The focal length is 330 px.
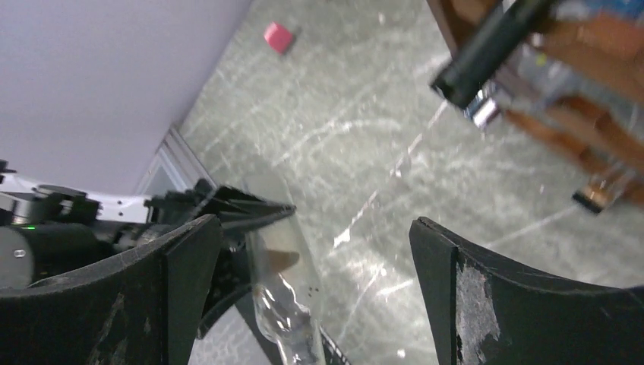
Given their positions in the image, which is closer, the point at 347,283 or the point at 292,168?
the point at 347,283

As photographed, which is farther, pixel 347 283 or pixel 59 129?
pixel 59 129

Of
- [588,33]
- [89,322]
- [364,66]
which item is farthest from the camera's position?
[364,66]

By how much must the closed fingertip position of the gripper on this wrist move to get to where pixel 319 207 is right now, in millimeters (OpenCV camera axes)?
(-8, 26, 394)

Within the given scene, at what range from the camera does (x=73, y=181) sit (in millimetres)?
730

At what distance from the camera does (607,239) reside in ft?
1.128

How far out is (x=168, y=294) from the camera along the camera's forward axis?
101 mm

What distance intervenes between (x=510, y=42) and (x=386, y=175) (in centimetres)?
31.4

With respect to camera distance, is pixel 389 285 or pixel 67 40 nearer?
pixel 389 285

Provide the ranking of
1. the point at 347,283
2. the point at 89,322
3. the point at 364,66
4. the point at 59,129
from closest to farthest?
the point at 89,322, the point at 347,283, the point at 364,66, the point at 59,129

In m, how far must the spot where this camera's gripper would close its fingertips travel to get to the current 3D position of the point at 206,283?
0.052

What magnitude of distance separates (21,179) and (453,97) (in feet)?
1.875

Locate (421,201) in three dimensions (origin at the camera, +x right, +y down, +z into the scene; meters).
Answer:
(0.129, 0.029, 0.455)

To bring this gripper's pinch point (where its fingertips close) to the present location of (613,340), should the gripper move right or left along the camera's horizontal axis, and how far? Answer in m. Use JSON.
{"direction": "right", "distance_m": 0.047}

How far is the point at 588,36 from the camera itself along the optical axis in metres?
0.162

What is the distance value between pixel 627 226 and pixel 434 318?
0.351 meters

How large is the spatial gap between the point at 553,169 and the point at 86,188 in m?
0.909

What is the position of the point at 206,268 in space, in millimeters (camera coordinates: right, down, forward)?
(-49, 35, 132)

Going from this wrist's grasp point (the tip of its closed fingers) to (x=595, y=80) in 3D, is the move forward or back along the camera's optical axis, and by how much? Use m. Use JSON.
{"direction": "forward", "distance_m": 0.033}

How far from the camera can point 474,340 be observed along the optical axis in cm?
8.4

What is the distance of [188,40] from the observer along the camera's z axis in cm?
69.9

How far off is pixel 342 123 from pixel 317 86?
0.309 ft

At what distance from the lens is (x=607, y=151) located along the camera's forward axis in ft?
0.856

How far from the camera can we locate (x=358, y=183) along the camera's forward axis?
51.0 centimetres

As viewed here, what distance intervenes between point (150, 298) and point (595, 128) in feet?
0.992

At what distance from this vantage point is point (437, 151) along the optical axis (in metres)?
0.453

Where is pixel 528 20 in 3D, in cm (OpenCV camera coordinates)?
(11.0, -8.8, 17.8)
